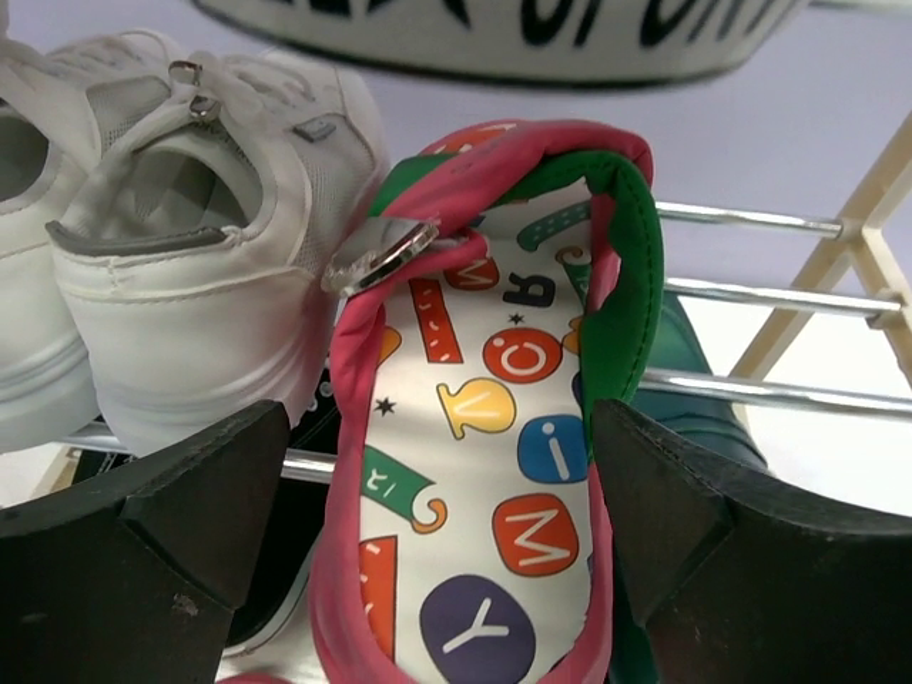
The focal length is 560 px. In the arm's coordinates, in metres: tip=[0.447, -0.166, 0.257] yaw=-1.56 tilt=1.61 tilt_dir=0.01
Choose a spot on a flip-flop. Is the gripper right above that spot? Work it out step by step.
Flip-flop: at (460, 570)
Where the gripper would land: (437, 434)
Error right in the picture ≈ 0.007 m
Error up in the picture ≈ -0.037 m
Picture right, in the arm's axes = (cos(yaw), sin(yaw)) = (cos(-1.56), sin(-1.56)) = (0.011, -1.000)
Picture up, in the arm's axes = (-sin(yaw), cos(yaw)) = (1.000, 0.011)
Move = error right * picture right + error up * picture up = 0.007 * (0.011, -1.000) + (-0.037) * (1.000, 0.011) = (-0.037, -0.007) m
Target = tip + move = (0.447, -0.166) + (-0.037, -0.007) = (0.410, -0.173) m
Length of the move = sqrt((-0.037)^2 + (-0.007)^2) = 0.038 m
Lined up (within 0.02 m)? 0.038 >= 0.02, so no
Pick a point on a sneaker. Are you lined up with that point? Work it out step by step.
Sneaker: at (197, 241)
Where the gripper would land: (437, 434)
Error right in the picture ≈ -0.065 m
Error up in the picture ≈ 0.032 m
Picture right, in the arm's axes = (cos(yaw), sin(yaw)) = (cos(-1.56), sin(-1.56)) = (0.011, -1.000)
Picture up, in the arm's axes = (-sin(yaw), cos(yaw)) = (1.000, 0.011)
Move = error right * picture right + error up * picture up = -0.065 * (0.011, -1.000) + 0.032 * (1.000, 0.011) = (0.031, 0.065) m
Target = tip + move = (0.447, -0.166) + (0.031, 0.065) = (0.478, -0.101) m
Length of the move = sqrt(0.031^2 + 0.065^2) = 0.072 m
Lined up (within 0.02 m)? 0.072 >= 0.02, so no
